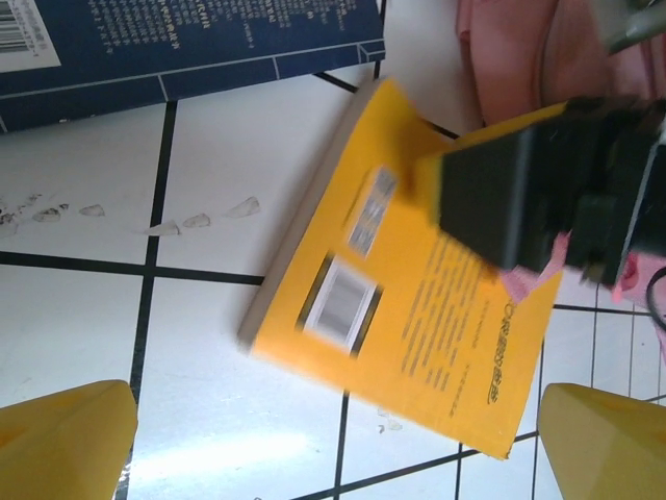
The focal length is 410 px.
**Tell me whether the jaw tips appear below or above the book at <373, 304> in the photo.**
below

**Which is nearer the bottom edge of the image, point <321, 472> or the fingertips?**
point <321, 472>

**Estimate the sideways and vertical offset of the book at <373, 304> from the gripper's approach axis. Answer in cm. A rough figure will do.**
right: 2 and down: 4

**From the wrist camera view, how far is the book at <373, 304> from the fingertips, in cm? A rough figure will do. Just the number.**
11

